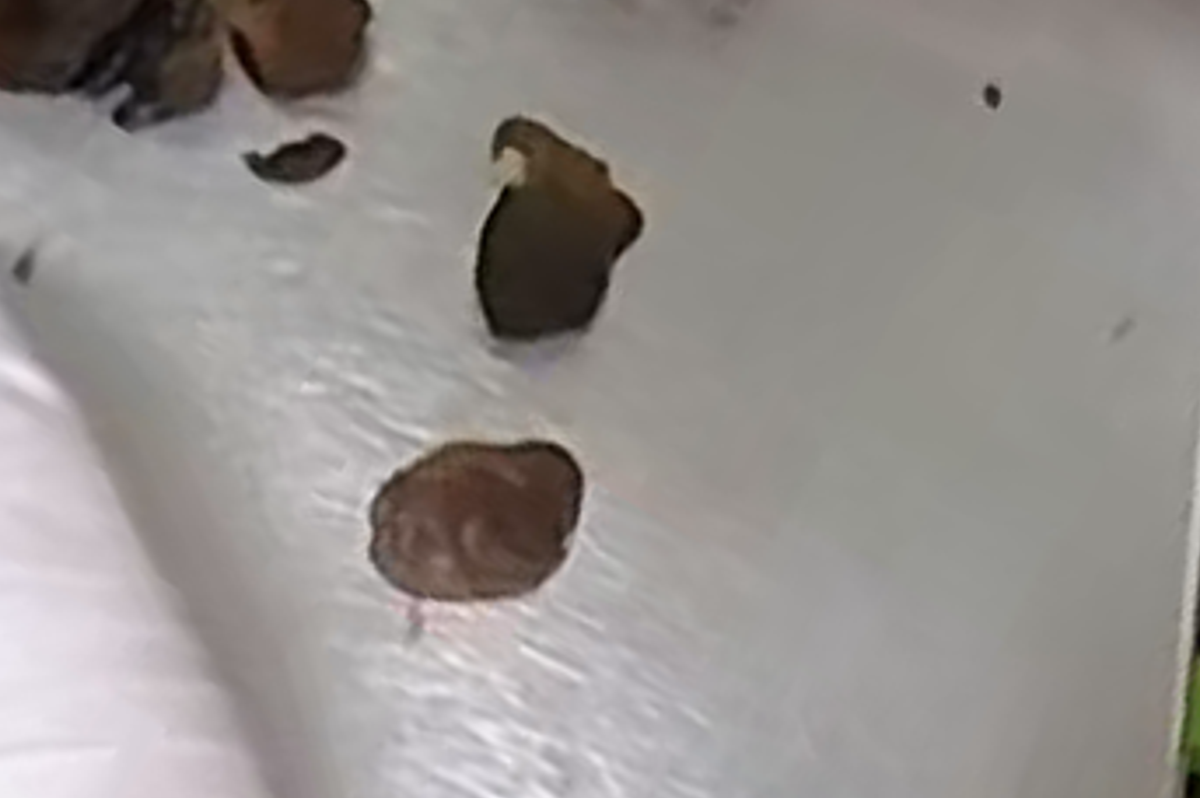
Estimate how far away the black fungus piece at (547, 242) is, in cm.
36.5
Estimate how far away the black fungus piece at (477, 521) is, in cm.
35.1
